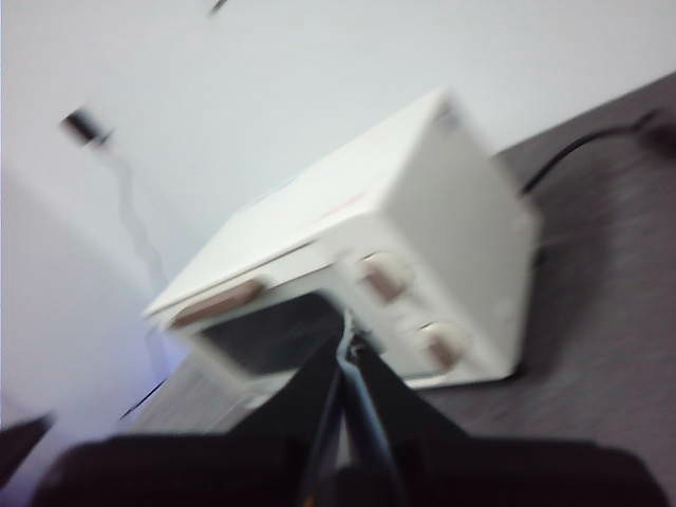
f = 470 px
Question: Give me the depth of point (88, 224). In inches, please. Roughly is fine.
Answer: I'd say 44in.

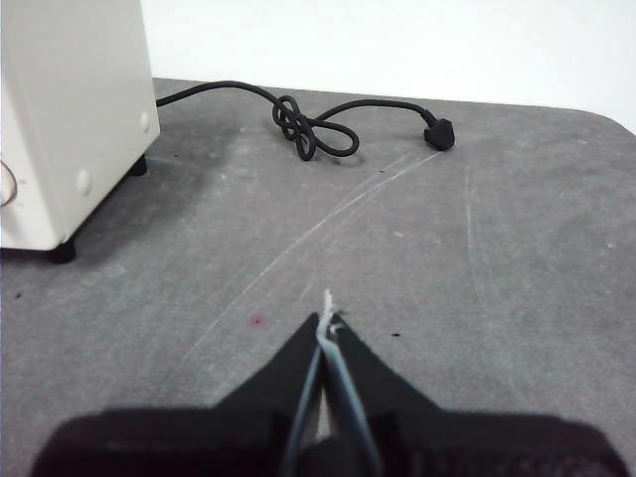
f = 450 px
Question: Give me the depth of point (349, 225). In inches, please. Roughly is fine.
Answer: I'd say 16in.

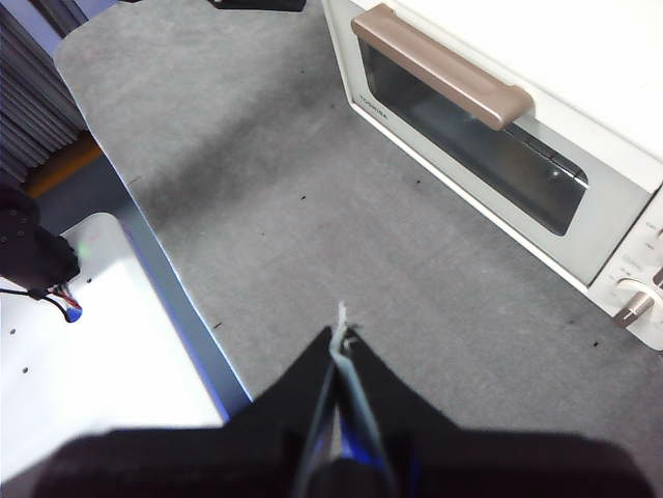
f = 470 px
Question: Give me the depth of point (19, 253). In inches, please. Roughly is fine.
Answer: I'd say 17in.

